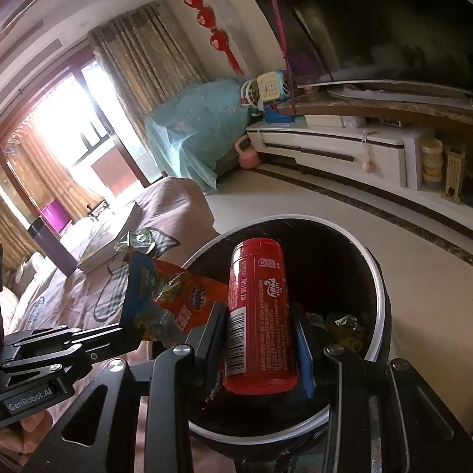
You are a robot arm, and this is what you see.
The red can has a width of 3.0 cm.
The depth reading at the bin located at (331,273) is 21.1 cm.
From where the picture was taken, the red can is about 8.8 cm away.
